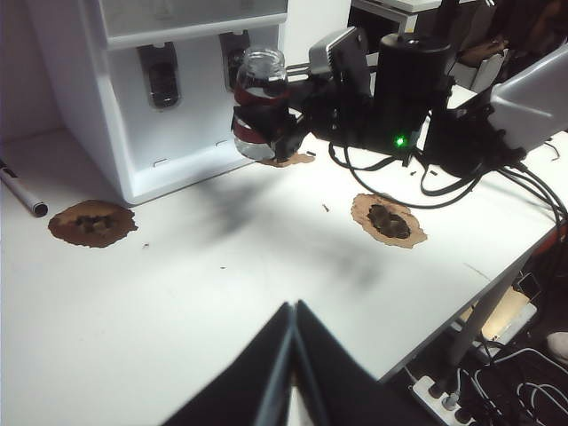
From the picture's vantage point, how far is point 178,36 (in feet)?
1.44

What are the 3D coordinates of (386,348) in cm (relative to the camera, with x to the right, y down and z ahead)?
(10.0, 14.1, 42.6)

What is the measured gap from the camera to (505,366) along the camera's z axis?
117.7 centimetres

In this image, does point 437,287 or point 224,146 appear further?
point 224,146

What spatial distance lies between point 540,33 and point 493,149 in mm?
2546

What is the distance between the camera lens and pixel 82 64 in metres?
0.47

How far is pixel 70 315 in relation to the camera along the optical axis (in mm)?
427

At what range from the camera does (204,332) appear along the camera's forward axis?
1.385 feet

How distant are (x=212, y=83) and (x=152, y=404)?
41.1 centimetres

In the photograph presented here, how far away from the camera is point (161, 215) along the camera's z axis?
1.788 ft

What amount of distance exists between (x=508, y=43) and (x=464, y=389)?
225.5 cm

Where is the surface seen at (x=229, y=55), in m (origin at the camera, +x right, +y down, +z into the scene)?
(-0.079, -0.201, 0.510)

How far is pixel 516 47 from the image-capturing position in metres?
2.47

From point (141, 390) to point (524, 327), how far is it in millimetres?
1270

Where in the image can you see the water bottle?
(264, 67)

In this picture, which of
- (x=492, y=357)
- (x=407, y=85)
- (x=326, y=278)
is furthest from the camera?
(x=492, y=357)

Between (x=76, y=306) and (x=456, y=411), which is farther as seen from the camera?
(x=456, y=411)

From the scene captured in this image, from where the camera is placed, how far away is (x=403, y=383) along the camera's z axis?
1114 millimetres
